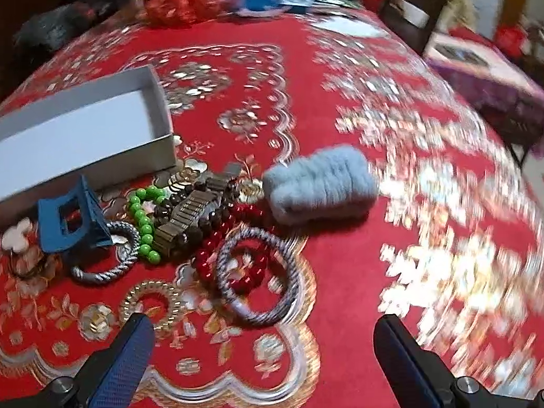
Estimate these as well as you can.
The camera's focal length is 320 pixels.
Q: What gripper opening do I need for the pale blue cloth located at (x=330, y=183)?
A) 5.0 cm
B) 1.1 cm
C) 2.4 cm
D) 10.3 cm
A: A
Q: What's the depth to the white box located at (x=105, y=129)?
A) 21.9 cm
B) 34.1 cm
C) 9.0 cm
D) 14.0 cm
A: B
Q: Find the distance between the pale blue cloth located at (x=330, y=183) and the camera.
A) 44.5 cm
B) 22.6 cm
A: B
